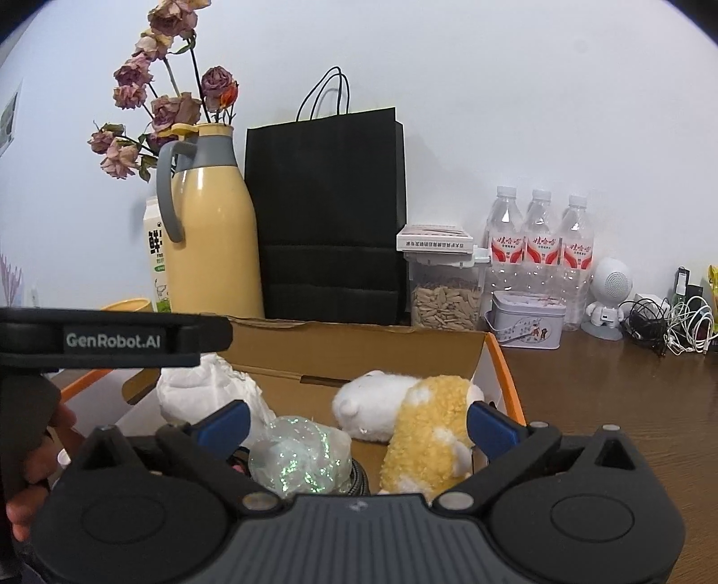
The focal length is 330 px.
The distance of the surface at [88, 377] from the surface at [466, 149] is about 23 inches.
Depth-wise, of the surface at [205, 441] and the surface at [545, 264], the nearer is the surface at [205, 441].
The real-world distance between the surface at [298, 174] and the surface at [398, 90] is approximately 9 inches.
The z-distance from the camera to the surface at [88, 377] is 8 inches.
